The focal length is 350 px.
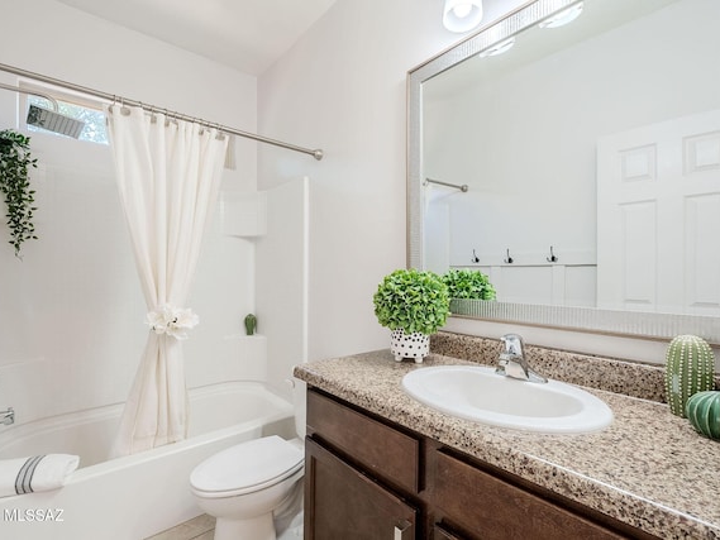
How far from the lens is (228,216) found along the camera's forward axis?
8.61 ft

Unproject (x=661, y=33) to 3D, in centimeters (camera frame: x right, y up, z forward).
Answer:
(76, 59, 88)

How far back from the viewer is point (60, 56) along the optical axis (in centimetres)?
201

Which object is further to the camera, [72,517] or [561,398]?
[72,517]

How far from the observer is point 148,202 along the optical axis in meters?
1.65

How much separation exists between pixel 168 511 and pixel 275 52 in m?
2.79

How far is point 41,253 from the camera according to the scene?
6.40 ft

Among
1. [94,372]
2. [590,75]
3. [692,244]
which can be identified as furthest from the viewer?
[94,372]

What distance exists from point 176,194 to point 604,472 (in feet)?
6.08

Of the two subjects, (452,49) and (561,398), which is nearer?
(561,398)

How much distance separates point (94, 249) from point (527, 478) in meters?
2.49

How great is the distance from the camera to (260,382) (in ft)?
8.51

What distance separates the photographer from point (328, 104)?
6.61 feet

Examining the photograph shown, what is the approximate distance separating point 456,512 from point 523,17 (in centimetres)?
141

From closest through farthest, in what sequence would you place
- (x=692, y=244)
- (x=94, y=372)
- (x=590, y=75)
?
(x=692, y=244) < (x=590, y=75) < (x=94, y=372)

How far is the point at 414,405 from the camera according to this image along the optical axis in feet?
2.70

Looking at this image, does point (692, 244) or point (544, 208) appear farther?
point (544, 208)

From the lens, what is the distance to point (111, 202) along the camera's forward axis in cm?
218

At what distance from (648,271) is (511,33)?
2.83ft

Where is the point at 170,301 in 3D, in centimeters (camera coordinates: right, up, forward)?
(-90, -15, 165)

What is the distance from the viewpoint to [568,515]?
54 centimetres

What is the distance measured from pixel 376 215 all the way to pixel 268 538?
1481 mm

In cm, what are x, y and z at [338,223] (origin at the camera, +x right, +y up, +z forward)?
(-12, 26, 192)
